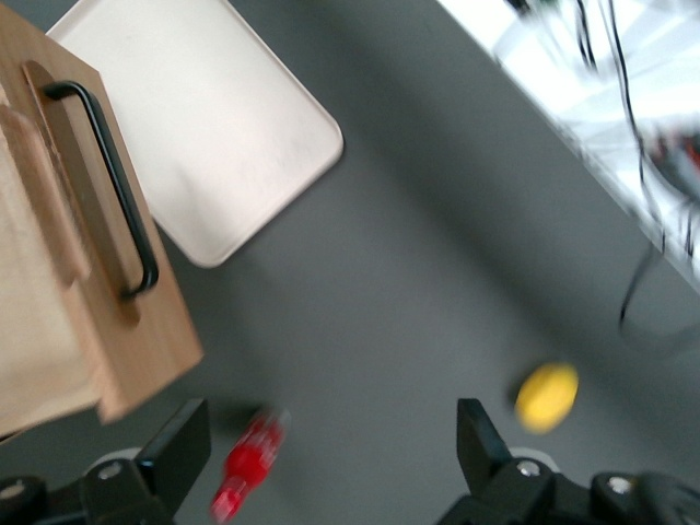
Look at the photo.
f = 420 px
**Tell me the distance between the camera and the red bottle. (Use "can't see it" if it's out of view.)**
46.8 cm.

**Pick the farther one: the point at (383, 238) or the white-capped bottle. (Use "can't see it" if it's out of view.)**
can't see it

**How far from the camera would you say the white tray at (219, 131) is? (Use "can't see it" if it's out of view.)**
58.2 cm.

